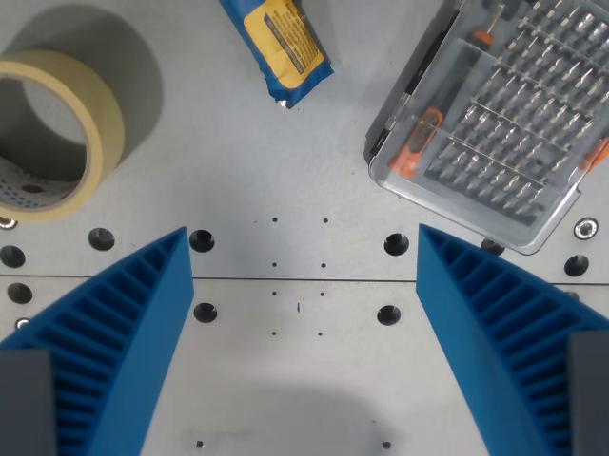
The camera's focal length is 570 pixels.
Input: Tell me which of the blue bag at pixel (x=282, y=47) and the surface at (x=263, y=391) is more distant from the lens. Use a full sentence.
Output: Between the blue bag at pixel (x=282, y=47) and the surface at (x=263, y=391), the greater distance from the camera belongs to the surface at (x=263, y=391).
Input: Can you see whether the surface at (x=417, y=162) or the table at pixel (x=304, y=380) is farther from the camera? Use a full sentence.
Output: Checking the surface at (x=417, y=162) against the table at pixel (x=304, y=380), the farther from the camera turns out to be the table at pixel (x=304, y=380).
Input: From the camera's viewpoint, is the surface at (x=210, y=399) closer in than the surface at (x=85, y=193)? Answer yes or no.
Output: No.
